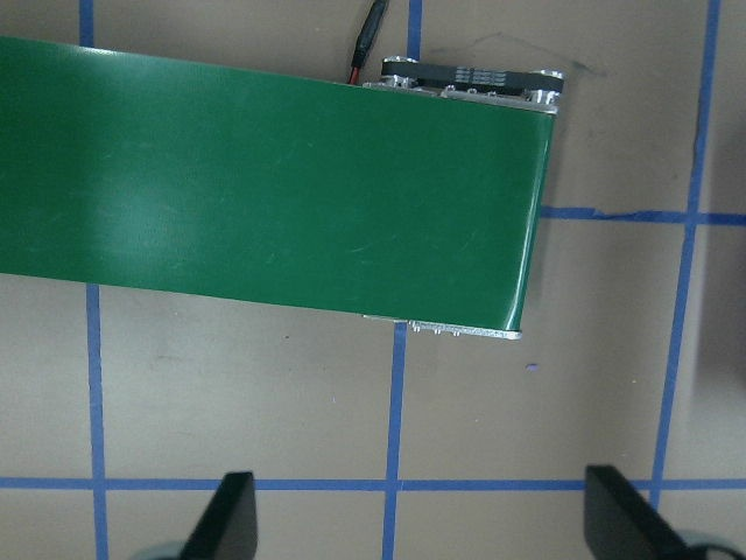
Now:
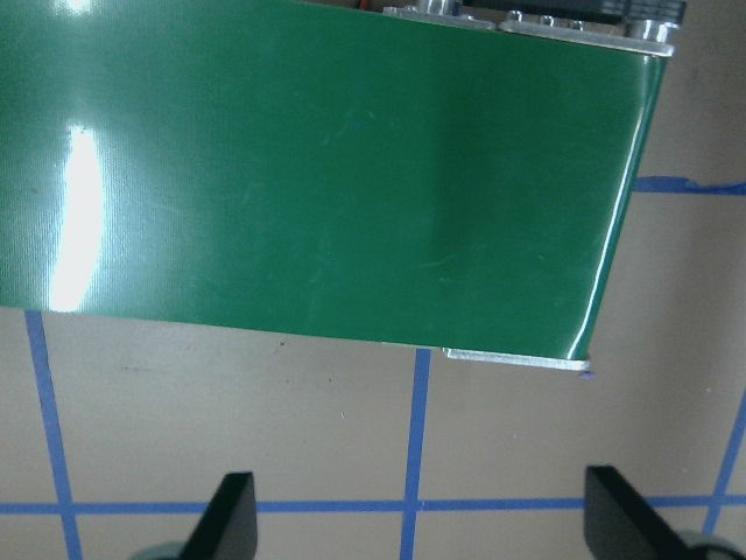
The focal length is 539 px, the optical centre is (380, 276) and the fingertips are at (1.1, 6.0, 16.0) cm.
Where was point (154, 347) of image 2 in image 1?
[185, 339]
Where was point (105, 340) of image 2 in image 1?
[147, 332]
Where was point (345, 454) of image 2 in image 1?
[336, 435]
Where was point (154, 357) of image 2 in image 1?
[184, 348]
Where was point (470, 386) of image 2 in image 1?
[438, 375]
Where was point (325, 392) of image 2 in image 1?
[320, 379]
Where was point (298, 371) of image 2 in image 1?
[299, 361]
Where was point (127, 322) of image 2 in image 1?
[164, 316]
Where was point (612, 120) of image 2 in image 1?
[520, 156]
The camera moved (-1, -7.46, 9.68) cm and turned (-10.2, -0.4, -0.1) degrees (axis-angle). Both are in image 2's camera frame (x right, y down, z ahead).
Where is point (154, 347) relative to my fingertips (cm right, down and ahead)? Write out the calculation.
In image 1: (185, 339)
Lens distortion: small
Corrected for the turn = (185, 339) rotated by (10.2, 0.4, 0.1) degrees = (190, 242)
Parallax in y = 242 − 347 = -105 px
Pixels from centre = 242 − 276 = -34 px
Depth = (focal length × move down − pixels from centre × move ahead) / parallax = (539 × (-7.46) − (-34) × 9.68) / (-105) = (-4020.94 − (-329.12)) / (-105) = -3691.82 / (-105) = 35.2 cm
Right of the camera = (x − centre x) × depth / focal length = (154 − 380) × 35.2 / 539 = -14.8 cm
Down from the camera = (y − centre y) × depth / focal length = (347 − 276) × 35.2 / 539 = 4.6 cm
From the fingertips = (right, down, depth) − fingertips = (-14.8, 4.6, 35.2) − (1.1, 6.0, 16.0) = (-15.9, -1.4, 19.2) cm
Between the fingers? no
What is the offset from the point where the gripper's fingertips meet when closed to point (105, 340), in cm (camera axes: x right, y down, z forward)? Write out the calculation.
In image 1: (147, 332)
Lens distortion: small
Corrected for the turn = (147, 332) rotated by (10.2, 0.4, 0.1) degrees = (152, 235)
Parallax in y = 235 − 340 = -105 px
Pixels from centre = 235 − 276 = -41 px
Depth = (focal length × move down − pixels from centre × move ahead) / parallax = (539 × (-7.46) − (-41) × 9.68) / (-105) = (-4020.94 − (-396.88)) / (-105) = -3624.06 / (-105) = 34.5 cm
Right of the camera = (x − centre x) × depth / focal length = (105 − 380) × 34.5 / 539 = -17.6 cm
Down from the camera = (y − centre y) × depth / focal length = (340 − 276) × 34.5 / 539 = 4.1 cm
From the fingertips = (right, down, depth) − fingertips = (-17.6, 4.1, 34.5) − (1.1, 6.0, 16.0) = (-18.7, -1.9, 18.5) cm
Between the fingers? no
